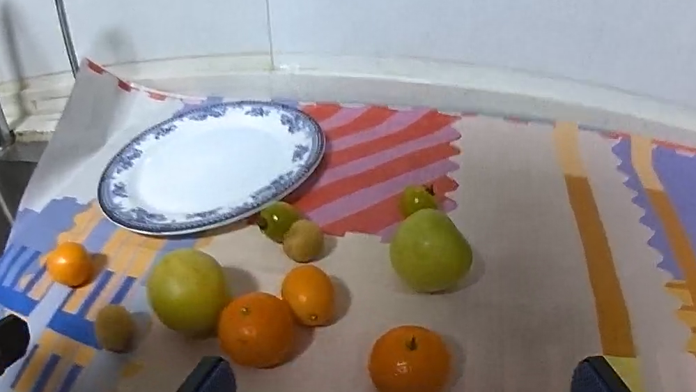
**Question:** Up or down: where is the large yellow-green fruit at pixel (186, 287) in the image relative to the orange at pixel (410, 358)?
**Answer:** up

**Question:** Relative to the large yellow-green fruit at pixel (186, 287), how far left/right, up/down and forward/back is the green apple at pixel (430, 252), using the camera's directions? Report lengths in m.
**Answer:** right by 0.133m, then up by 0.019m, then forward by 0.031m

**Question:** For the large yellow-green fruit at pixel (186, 287), the stationary target, which direction must the orange at pixel (410, 358) be moved horizontally in the image?
**Answer:** left

**Question:** Does the green apple at pixel (430, 252) come in wider than 0.02m?
**Answer:** yes

